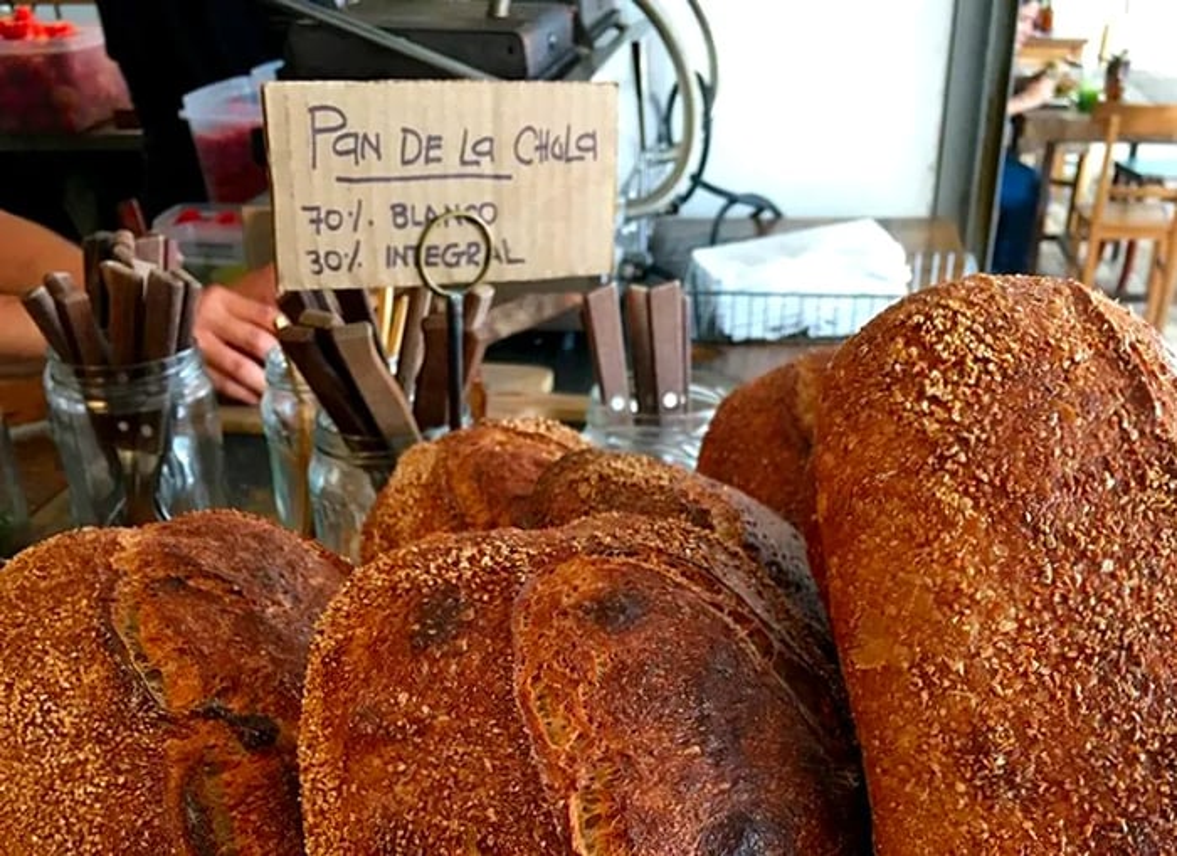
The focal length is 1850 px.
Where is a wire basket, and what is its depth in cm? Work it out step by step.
Pixel: (809, 306)
Edge pixels: (695, 327), (974, 269)
Size in the image = √((974 − 695)² + (327 − 269)²) = 285 px
Actual size ≈ 26.7 cm
Depth = focal length × actual size / size in the image = 1850 × 26.7 / 285 = 173.3 cm
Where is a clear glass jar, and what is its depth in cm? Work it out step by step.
Pixel: (290, 439)
Edge pixels: (279, 347), (296, 530)
Size in the image = √((296 − 279)² + (530 − 347)²) = 184 px
Actual size ≈ 12.1 cm
Depth = focal length × actual size / size in the image = 1850 × 12.1 / 184 = 121.7 cm
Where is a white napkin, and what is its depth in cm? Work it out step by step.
Pixel: (799, 281)
Edge pixels: (695, 296), (908, 266)
Size in the image = √((908 − 695)² + (296 − 266)²) = 215 px
Actual size ≈ 20.7 cm
Depth = focal length × actual size / size in the image = 1850 × 20.7 / 215 = 178.1 cm
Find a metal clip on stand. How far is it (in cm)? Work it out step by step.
Pixel: (454, 305)
Edge pixels: (453, 429), (456, 211)
Size in the image = √((456 − 453)² + (429 − 211)²) = 218 px
Actual size ≈ 12.8 cm
Depth = focal length × actual size / size in the image = 1850 × 12.8 / 218 = 108.6 cm
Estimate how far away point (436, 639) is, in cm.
80.3
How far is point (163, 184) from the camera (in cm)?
227.8
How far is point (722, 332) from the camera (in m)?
1.738
